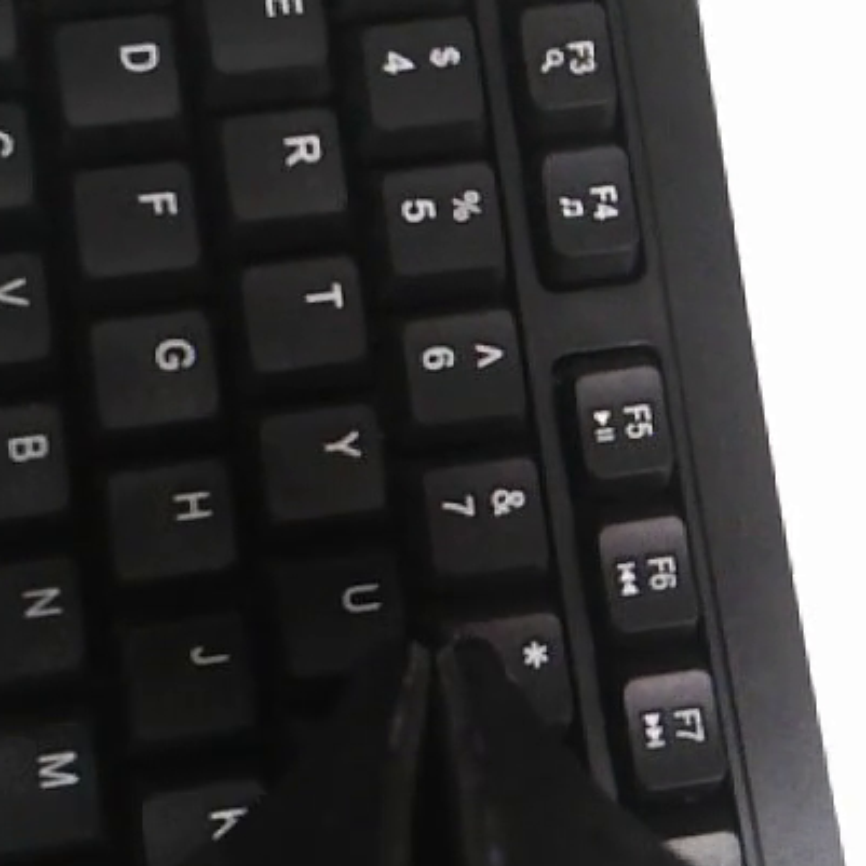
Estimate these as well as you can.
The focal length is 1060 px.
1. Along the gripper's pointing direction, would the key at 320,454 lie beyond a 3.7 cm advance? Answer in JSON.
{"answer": false}
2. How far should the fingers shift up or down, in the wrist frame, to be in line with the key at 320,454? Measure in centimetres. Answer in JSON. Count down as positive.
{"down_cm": -3.1}
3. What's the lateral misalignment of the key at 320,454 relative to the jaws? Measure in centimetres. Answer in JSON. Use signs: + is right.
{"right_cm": -1.3}
